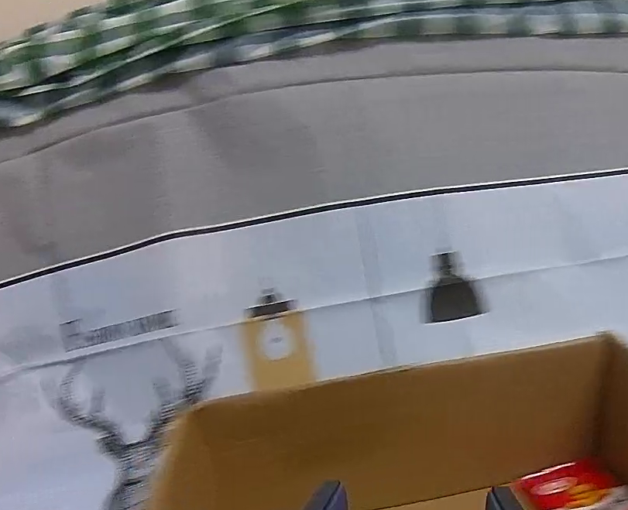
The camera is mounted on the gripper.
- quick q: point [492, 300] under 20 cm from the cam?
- no
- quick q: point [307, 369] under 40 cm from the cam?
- no
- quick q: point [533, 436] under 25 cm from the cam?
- no
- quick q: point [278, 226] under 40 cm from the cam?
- no
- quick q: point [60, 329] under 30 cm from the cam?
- no
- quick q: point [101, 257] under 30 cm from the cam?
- no
